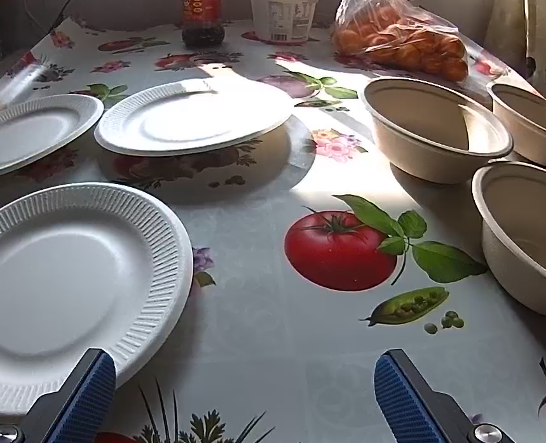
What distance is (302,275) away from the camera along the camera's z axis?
21.7 cm

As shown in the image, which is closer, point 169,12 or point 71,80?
point 71,80

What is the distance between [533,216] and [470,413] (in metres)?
0.166

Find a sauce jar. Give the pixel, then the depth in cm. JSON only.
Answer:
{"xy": [201, 3], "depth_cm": 50.4}

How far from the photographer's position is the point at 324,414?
155 millimetres

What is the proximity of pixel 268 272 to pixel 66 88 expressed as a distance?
0.394 meters

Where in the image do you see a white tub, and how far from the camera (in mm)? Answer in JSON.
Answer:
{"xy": [283, 13], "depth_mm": 536}

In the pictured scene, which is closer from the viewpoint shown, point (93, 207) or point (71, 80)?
point (93, 207)

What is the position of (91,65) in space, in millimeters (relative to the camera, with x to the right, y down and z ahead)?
(-264, -239, 503)

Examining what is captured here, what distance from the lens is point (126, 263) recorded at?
0.709 feet

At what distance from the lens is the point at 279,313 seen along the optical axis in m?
0.196

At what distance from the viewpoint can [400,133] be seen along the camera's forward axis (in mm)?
252

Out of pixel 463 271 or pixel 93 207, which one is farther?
pixel 93 207

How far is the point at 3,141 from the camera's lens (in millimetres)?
322

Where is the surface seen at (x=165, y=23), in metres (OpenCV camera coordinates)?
(-0.211, -0.411, 0.707)

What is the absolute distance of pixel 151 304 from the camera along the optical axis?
18.6 cm

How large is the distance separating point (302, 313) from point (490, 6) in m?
0.933

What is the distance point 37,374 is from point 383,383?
15.8cm

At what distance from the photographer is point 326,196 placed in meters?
0.272
